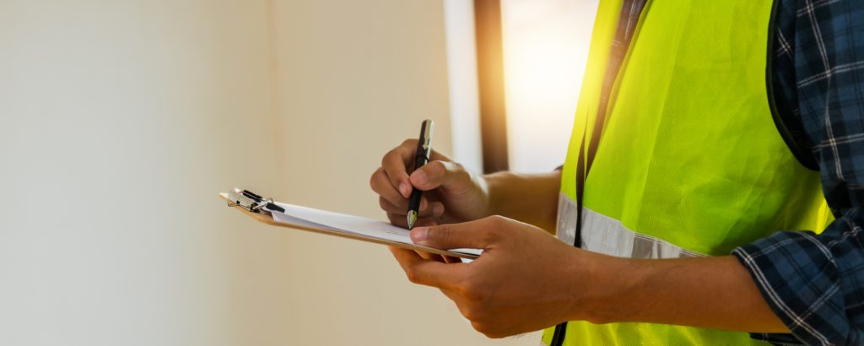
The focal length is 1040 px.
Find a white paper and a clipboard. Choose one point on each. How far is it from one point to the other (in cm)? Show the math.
White paper: at (348, 225), depth ≈ 117.9 cm
Clipboard: at (318, 225), depth ≈ 113.1 cm
Gap in the image plane ≈ 2.9 cm
Depth gap = 117.9 - 113.1 = 4.8 cm
Distance = sqrt(gap in the image plane^2 + depth gap^2) = sqrt(2.9^2 + 4.8^2) = 5.6 cm
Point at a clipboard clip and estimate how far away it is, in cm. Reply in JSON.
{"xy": [252, 202], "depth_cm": 116.8}
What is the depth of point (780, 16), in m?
1.081
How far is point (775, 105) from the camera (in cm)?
108.5
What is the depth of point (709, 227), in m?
1.152
